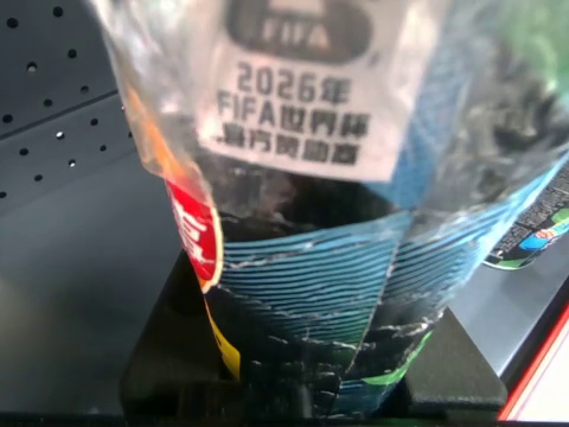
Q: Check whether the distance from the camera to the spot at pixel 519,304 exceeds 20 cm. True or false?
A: True
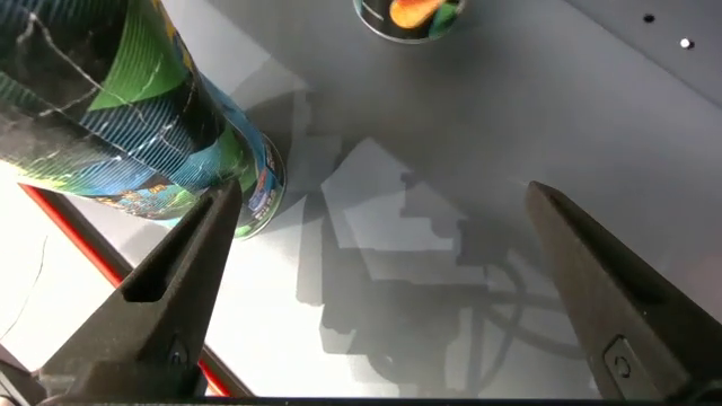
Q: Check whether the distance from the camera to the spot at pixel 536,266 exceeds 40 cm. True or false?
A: False
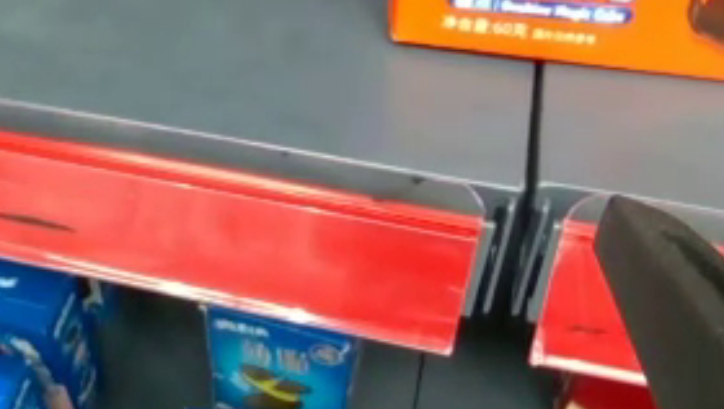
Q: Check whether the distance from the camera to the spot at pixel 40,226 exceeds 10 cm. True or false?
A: True
